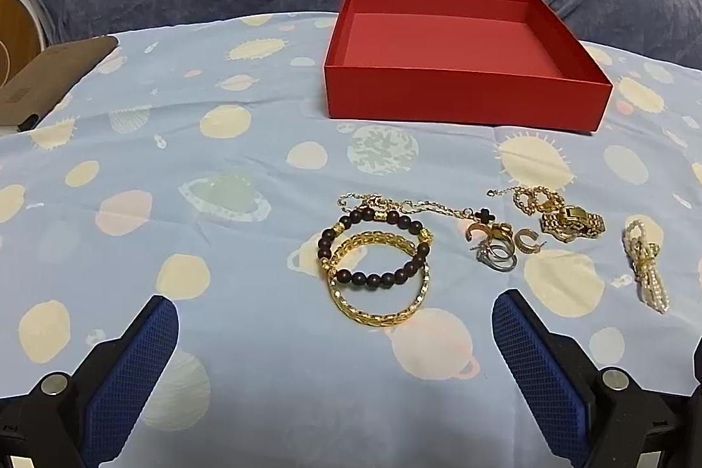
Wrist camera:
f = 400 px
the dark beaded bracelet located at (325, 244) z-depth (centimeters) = 23.3
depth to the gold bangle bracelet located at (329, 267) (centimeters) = 22.3
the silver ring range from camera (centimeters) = 22.5
